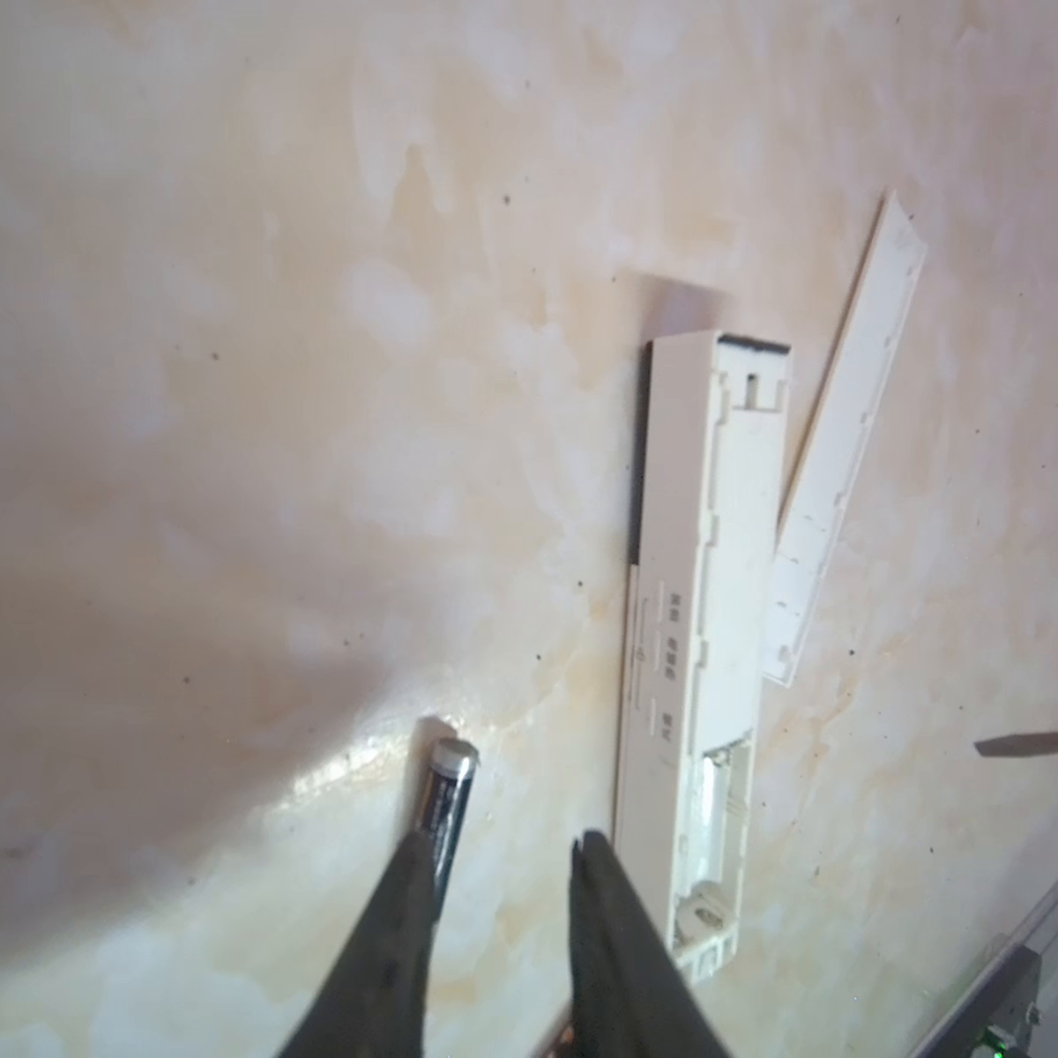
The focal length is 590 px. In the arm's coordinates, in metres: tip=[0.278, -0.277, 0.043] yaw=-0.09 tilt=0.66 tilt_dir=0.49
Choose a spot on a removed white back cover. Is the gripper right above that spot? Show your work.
Removed white back cover: pixel (843, 424)
Spot straight below the gripper: (403, 771)
Gap right in the image ≈ 0.154 m
Gap up in the image ≈ 0.069 m
Image right, in the arm's axes = (cos(yaw), sin(yaw)) = (cos(-0.09), sin(-0.09)) = (0.996, -0.090)
Image up, in the arm's axes = (-sin(yaw), cos(yaw)) = (0.090, 0.996)
Move = gap right × image right + gap up × image up = 0.154 × (0.996, -0.090) + 0.069 × (0.090, 0.996) = (0.160, 0.055) m
Goal = tip + move = (0.278, -0.277) + (0.160, 0.055) = (0.438, -0.222) m
Distance to move = √(0.160² + 0.055²) = 0.169 m
Lined up (within 0.02 m)? 0.169 ≥ 0.02, so no
